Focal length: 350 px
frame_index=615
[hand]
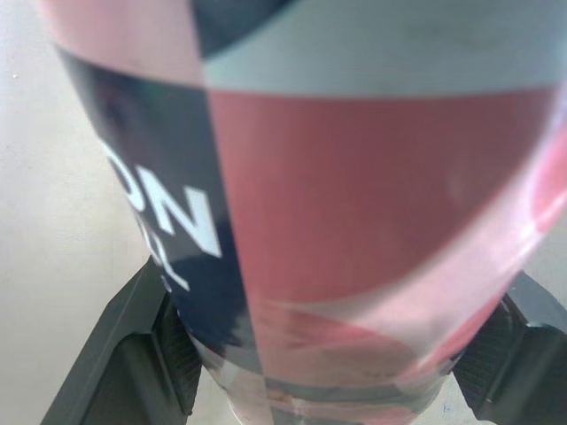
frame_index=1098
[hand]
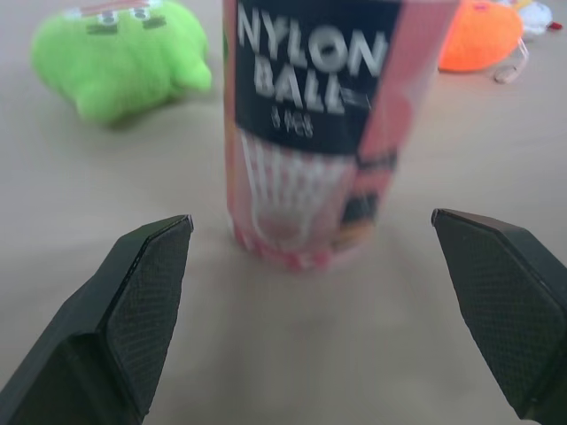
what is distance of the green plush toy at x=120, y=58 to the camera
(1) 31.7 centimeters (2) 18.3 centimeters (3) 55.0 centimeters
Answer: (2) 18.3 centimeters
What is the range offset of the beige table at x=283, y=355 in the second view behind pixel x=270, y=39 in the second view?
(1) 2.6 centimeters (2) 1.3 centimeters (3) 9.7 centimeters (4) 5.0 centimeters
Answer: (1) 2.6 centimeters
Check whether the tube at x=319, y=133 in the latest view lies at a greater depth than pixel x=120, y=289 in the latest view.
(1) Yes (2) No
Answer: (1) Yes
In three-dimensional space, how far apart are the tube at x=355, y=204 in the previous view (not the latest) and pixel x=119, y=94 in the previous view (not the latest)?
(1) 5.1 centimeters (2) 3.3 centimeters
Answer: (2) 3.3 centimeters
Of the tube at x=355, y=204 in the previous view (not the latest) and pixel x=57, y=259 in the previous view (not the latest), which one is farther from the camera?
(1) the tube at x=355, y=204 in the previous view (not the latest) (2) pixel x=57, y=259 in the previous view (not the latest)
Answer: (2) pixel x=57, y=259 in the previous view (not the latest)
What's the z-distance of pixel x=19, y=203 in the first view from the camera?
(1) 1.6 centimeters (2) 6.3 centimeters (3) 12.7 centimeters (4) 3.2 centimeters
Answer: (3) 12.7 centimeters
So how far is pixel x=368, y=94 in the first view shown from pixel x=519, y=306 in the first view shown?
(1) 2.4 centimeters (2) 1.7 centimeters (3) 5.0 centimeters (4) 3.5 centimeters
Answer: (3) 5.0 centimeters
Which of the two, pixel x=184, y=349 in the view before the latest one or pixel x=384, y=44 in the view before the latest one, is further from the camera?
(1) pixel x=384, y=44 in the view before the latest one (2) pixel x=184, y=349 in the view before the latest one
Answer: (2) pixel x=184, y=349 in the view before the latest one
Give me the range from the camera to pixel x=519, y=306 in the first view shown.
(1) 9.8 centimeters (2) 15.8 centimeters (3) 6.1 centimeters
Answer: (3) 6.1 centimeters
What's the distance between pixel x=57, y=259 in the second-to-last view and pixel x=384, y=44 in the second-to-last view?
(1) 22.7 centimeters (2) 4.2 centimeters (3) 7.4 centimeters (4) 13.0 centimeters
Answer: (4) 13.0 centimeters
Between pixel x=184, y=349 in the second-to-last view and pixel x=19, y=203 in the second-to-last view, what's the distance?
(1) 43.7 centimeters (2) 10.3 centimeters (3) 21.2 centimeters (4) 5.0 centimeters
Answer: (2) 10.3 centimeters
